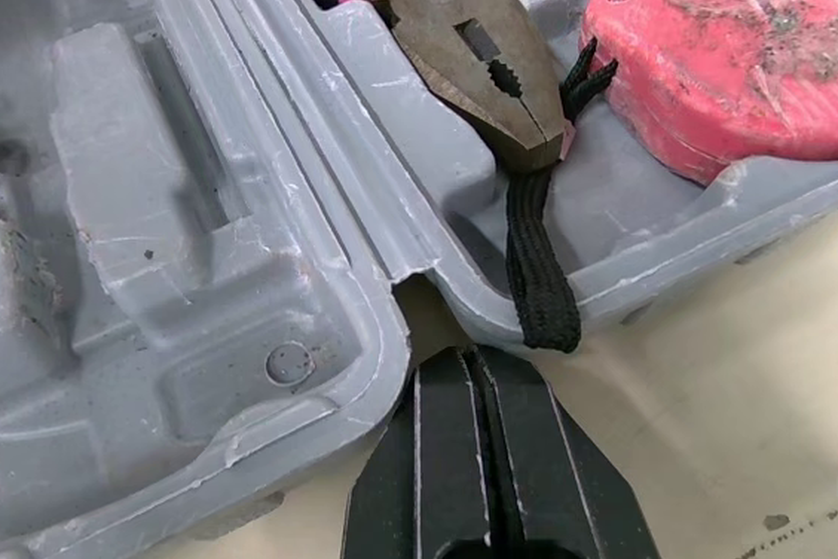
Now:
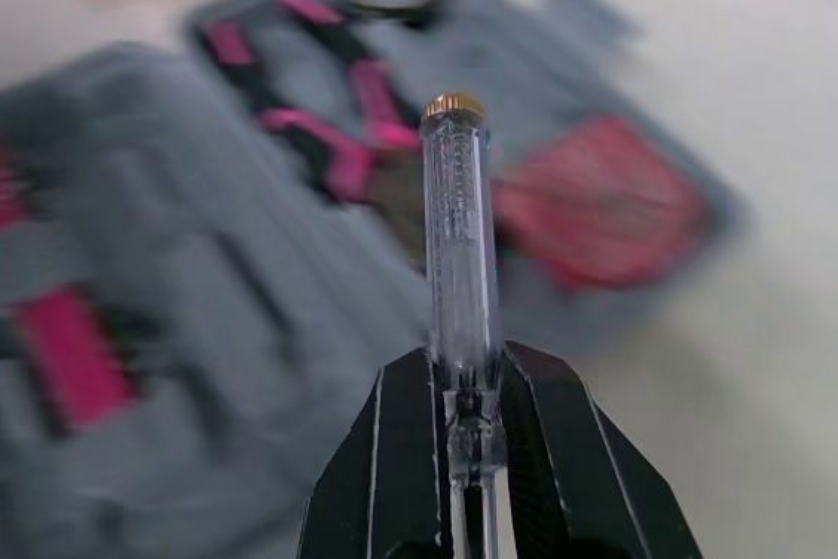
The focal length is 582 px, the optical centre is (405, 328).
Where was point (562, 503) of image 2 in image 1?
on the gripper
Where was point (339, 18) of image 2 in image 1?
out of view
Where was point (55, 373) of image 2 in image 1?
out of view
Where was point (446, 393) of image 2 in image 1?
on the gripper
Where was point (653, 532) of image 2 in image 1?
on the gripper
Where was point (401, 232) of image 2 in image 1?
[422, 39]
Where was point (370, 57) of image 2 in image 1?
out of view
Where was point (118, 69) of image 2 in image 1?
out of view
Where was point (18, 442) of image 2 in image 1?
out of view
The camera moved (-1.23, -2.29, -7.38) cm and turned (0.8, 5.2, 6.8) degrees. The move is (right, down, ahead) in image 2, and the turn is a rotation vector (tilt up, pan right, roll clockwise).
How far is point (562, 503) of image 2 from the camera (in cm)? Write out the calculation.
In image 1: it moves with the camera, so can't triangulate
Depth by eye ≈ 5.9 cm
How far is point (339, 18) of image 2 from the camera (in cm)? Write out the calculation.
In image 1: out of view, so can't triangulate
Depth by eye ≈ 23.3 cm
